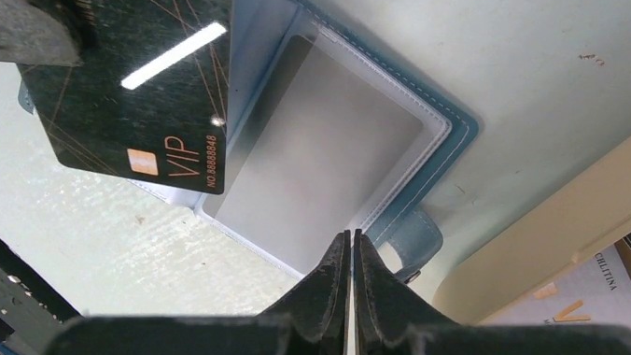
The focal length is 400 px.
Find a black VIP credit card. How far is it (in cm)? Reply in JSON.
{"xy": [130, 107], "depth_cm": 11.3}
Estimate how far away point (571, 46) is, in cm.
12.8
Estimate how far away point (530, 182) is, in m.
0.15
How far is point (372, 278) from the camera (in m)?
0.10
